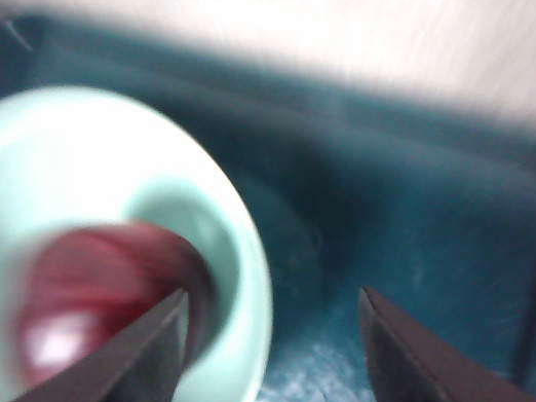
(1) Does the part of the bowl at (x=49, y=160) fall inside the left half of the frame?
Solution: yes
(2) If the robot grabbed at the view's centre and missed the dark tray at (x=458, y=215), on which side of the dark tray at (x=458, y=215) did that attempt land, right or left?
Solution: left
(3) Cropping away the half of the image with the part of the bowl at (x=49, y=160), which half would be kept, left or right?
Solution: right
